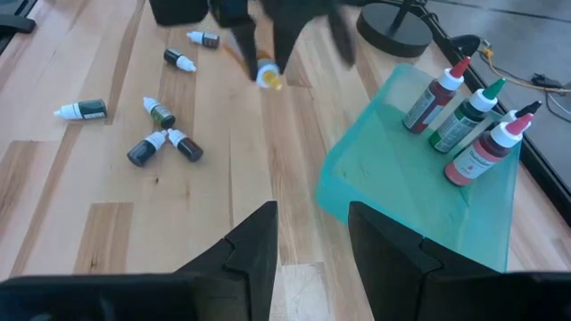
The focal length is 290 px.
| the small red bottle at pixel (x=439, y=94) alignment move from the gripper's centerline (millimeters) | right: 188, up: 7 |
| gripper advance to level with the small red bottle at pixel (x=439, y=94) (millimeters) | 287 |
